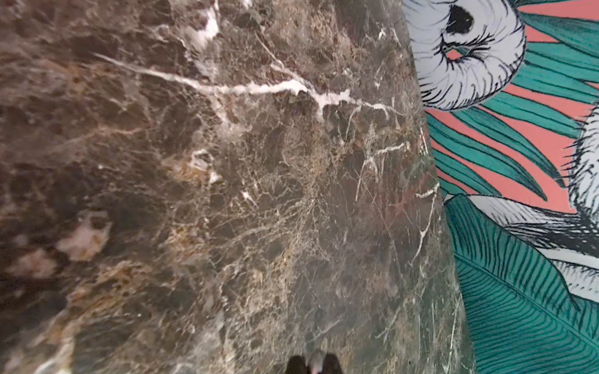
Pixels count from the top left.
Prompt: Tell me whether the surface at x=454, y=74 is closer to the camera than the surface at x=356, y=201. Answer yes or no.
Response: no

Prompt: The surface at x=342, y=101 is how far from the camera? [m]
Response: It's roughly 0.268 metres from the lens.

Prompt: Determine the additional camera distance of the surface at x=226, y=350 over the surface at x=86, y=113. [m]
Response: Something like 0.033 metres.

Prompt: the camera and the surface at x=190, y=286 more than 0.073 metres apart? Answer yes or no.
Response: yes

